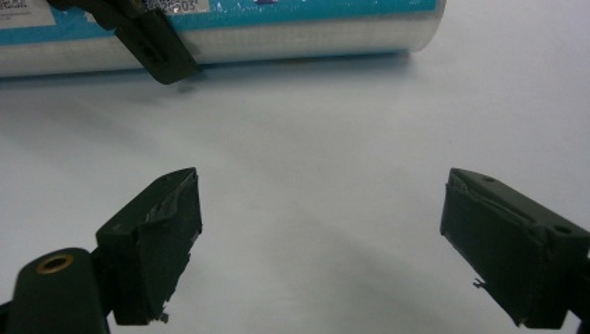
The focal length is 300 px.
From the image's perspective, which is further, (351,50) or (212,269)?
(351,50)

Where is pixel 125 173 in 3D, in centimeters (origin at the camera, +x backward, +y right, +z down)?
(-14.9, -8.3, 0.3)

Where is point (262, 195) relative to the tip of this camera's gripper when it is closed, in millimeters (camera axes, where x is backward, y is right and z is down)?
(-32, -24, 7)

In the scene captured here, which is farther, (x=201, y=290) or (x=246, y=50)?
(x=246, y=50)

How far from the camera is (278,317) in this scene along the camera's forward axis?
11.7 centimetres

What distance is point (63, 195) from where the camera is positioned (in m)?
0.142

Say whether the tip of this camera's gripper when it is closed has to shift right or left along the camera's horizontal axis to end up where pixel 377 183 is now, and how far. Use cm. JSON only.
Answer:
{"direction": "right", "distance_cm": 3.2}

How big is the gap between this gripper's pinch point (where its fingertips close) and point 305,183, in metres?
0.036

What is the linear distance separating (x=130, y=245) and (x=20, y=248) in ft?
0.358

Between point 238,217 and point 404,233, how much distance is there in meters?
0.075

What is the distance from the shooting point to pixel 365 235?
0.135 meters

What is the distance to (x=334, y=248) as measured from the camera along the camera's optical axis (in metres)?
0.132

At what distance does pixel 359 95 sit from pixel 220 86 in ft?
0.272

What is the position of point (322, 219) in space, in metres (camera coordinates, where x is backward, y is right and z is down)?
(-0.139, 0.013, 0.024)

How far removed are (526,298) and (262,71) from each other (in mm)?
166

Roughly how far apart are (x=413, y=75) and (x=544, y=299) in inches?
6.08

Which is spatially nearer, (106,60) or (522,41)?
(106,60)

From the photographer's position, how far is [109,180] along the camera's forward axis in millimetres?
147

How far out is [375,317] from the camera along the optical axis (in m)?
0.118

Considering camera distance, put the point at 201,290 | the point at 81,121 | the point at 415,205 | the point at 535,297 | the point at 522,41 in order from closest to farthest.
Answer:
the point at 535,297 → the point at 201,290 → the point at 415,205 → the point at 81,121 → the point at 522,41

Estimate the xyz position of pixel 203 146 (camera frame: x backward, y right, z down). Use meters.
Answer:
(-0.158, -0.047, -0.010)

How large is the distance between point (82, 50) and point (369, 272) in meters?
0.182

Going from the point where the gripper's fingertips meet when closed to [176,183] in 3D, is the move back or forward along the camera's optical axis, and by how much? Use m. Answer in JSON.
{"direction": "back", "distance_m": 0.028}

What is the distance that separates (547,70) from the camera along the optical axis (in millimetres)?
196

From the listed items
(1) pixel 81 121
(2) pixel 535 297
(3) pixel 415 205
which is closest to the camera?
(2) pixel 535 297

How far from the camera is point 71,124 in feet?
0.538

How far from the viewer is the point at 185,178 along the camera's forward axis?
87mm
